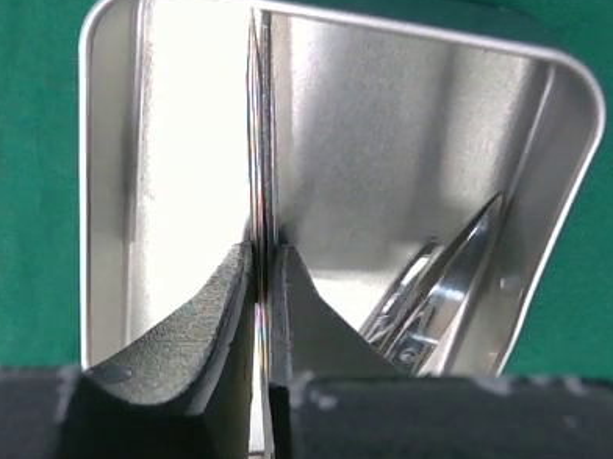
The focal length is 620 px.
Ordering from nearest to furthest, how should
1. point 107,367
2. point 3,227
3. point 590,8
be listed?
point 107,367 < point 590,8 < point 3,227

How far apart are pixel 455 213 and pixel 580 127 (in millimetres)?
36

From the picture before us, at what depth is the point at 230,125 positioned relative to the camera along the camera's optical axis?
136 millimetres

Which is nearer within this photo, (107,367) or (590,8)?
(107,367)

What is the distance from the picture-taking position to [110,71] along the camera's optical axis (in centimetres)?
11.8

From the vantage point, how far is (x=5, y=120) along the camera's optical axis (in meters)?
0.140

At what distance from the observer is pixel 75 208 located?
15.2cm

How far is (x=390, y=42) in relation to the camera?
0.123m

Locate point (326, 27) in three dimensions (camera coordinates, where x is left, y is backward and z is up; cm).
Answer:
(-0.4, -12.3, 4.1)

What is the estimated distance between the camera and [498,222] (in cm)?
14.3

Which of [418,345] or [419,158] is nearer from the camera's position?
[419,158]

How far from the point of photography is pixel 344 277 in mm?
156

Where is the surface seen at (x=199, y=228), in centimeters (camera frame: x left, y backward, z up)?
(2.7, -15.2, 0.0)

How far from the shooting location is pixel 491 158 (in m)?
0.135

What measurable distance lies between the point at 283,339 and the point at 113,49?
67mm

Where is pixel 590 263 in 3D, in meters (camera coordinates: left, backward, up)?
(-0.067, -0.146, -0.008)

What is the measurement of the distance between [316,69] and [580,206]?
0.218 ft

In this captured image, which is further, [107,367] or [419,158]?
[419,158]

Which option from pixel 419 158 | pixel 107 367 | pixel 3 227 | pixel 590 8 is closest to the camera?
pixel 107 367

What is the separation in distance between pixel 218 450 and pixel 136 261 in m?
0.102

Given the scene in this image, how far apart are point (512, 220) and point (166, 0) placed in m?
0.089

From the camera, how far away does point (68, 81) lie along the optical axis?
13.4cm
